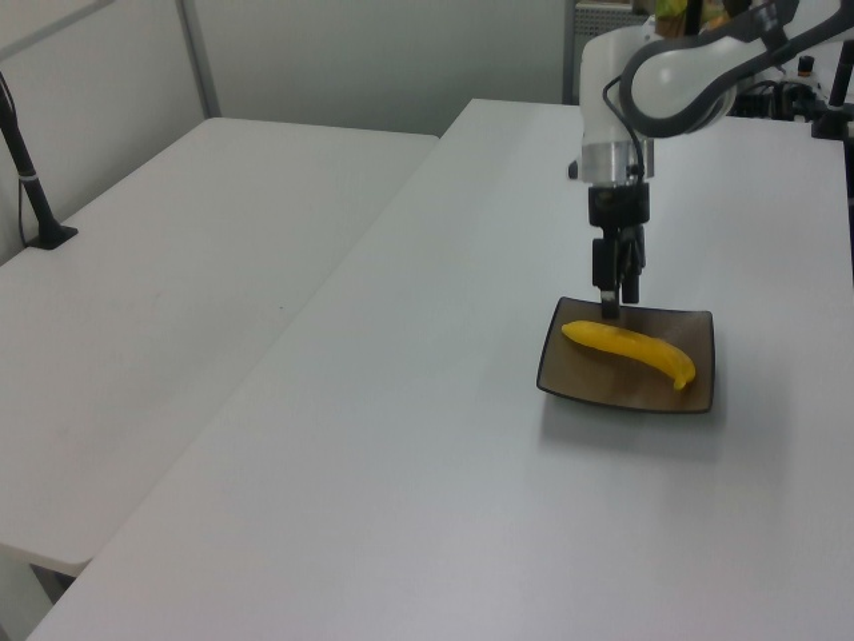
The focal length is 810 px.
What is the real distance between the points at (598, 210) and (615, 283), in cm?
9.4
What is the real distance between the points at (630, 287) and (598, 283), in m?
0.120
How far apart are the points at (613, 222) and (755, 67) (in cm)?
24.7
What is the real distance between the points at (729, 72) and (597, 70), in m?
0.179
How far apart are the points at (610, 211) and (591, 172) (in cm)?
5.3
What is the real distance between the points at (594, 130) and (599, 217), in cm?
10.5
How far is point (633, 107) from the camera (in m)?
0.875
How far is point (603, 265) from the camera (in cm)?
98.2
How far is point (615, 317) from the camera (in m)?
1.012
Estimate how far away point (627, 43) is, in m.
0.949
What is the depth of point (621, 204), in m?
0.992
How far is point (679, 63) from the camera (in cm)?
83.7
